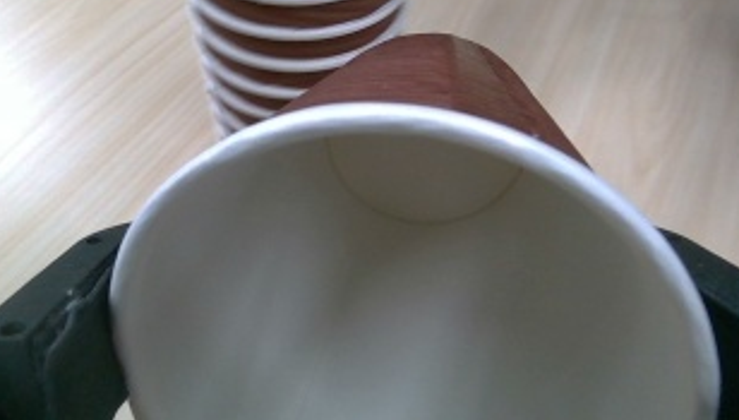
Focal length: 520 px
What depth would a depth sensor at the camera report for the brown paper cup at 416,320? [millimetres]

Around 123 mm.

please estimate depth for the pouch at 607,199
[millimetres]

This photo doesn't show any pouch.

